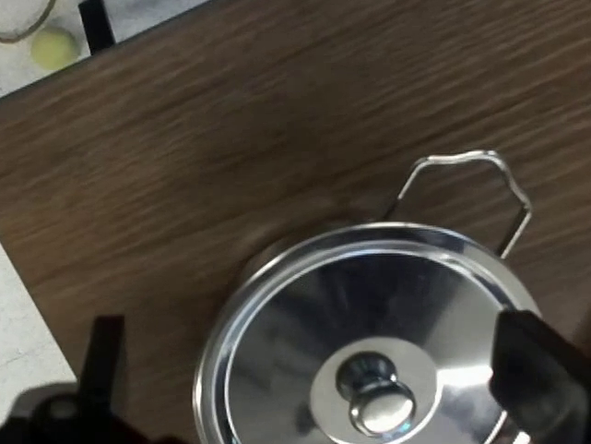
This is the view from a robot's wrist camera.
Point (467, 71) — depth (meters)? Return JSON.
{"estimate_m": 0.211}
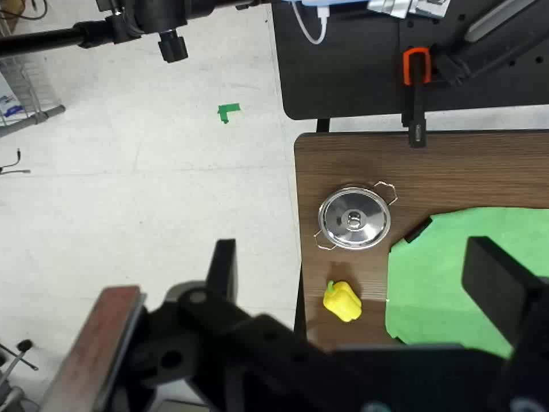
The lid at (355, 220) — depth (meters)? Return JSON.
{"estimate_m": 0.611}
